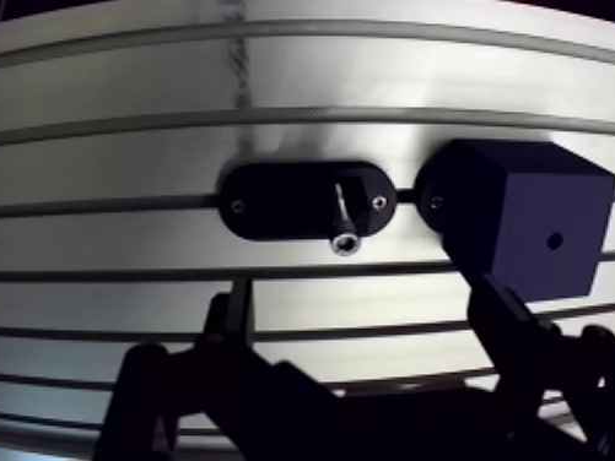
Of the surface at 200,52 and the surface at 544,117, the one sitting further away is the surface at 544,117.
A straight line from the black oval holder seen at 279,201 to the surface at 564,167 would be 16 cm long.
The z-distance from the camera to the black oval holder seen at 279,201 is 26 cm.
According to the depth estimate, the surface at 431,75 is 26 cm from the camera.
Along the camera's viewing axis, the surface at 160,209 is 28 cm out.
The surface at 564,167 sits 22 cm from the camera.
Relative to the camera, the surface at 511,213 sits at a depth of 22 cm.
